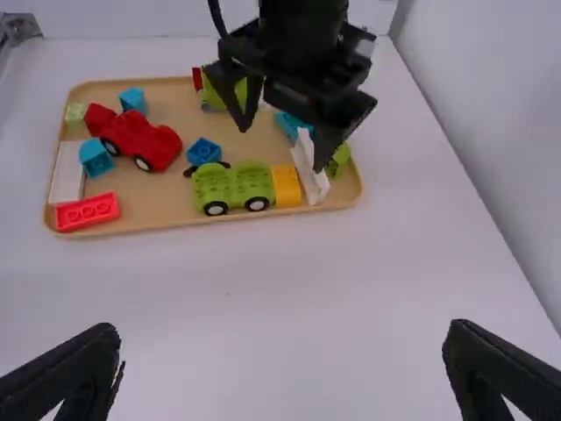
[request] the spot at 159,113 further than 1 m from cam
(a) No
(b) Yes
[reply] a
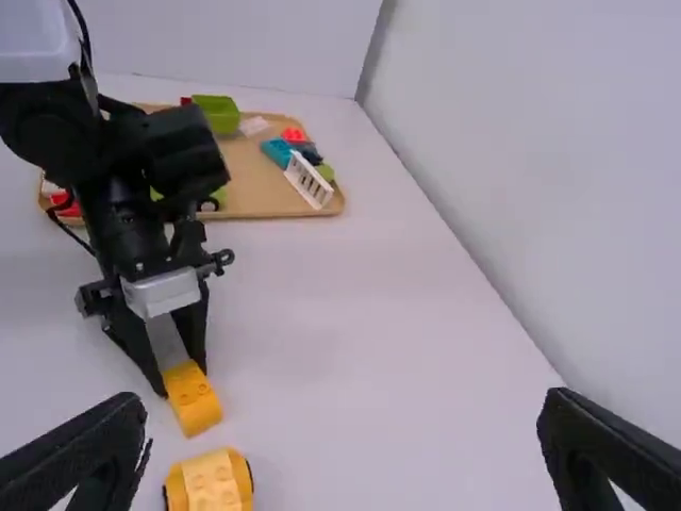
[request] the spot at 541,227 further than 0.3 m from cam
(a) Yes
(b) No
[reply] a
